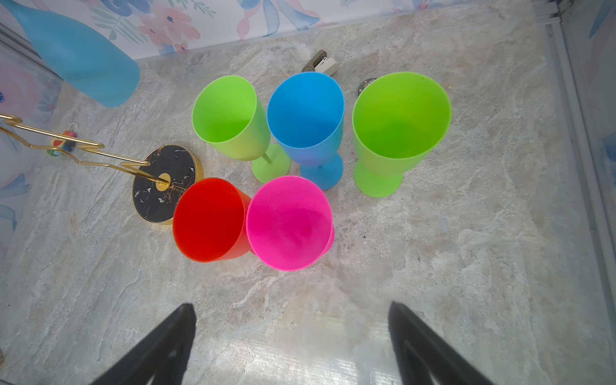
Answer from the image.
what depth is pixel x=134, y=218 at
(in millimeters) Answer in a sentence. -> The range from the camera to pixel x=134, y=218 is 456 millimeters.
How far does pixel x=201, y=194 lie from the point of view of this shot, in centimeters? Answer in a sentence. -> The distance from the camera to pixel x=201, y=194 is 24.5 centimeters.
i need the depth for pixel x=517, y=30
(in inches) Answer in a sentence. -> Pixel x=517, y=30 is at a depth of 13.8 inches.
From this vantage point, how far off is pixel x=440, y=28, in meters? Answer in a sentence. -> Pixel x=440, y=28 is at a depth of 0.383 meters.
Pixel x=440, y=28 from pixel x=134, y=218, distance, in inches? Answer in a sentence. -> Taking depth into account, pixel x=440, y=28 and pixel x=134, y=218 are 26.9 inches apart.
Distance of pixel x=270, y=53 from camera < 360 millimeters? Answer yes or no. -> no
